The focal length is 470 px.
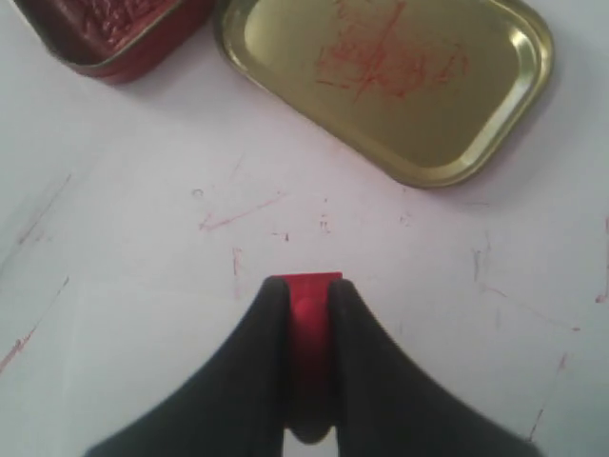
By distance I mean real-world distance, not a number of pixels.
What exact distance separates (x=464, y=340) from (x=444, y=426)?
13.1 cm

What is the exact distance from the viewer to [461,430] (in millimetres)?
61

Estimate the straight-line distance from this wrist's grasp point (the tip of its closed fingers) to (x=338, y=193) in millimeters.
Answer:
90

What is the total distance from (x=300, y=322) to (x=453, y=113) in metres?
0.13

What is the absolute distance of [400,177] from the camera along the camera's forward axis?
195 mm

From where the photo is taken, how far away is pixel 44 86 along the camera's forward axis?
0.23 m

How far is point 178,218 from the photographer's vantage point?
209mm

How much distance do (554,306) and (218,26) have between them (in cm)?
18.1

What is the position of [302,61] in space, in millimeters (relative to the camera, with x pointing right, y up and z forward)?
(-1, 65, 211)

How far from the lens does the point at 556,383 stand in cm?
17.5

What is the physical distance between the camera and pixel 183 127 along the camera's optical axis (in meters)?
0.21

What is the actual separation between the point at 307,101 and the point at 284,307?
0.12 m

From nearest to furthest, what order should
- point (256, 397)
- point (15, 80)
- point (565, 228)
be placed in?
point (256, 397), point (565, 228), point (15, 80)

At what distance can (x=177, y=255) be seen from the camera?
207 mm

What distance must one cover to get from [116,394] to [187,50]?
0.511 ft

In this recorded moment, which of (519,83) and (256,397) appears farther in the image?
(519,83)

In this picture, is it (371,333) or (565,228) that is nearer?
(371,333)

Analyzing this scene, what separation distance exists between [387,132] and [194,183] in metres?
0.09

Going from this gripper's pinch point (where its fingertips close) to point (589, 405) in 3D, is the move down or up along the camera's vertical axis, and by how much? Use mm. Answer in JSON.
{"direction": "down", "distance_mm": 38}

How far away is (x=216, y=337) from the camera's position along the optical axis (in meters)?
0.20

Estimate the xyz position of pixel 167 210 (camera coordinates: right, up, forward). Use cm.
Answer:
(-6.1, -0.2, 21.0)

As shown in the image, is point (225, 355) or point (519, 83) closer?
point (225, 355)

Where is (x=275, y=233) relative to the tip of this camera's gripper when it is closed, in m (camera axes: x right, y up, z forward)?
(-0.014, 0.022, 0.080)

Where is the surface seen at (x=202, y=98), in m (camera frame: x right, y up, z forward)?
(-0.046, 0.049, 0.214)

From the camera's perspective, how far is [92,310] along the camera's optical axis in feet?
0.69

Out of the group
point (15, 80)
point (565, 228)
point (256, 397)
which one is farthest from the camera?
point (15, 80)

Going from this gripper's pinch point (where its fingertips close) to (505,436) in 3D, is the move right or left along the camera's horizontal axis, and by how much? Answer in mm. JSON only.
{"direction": "right", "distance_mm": 24}
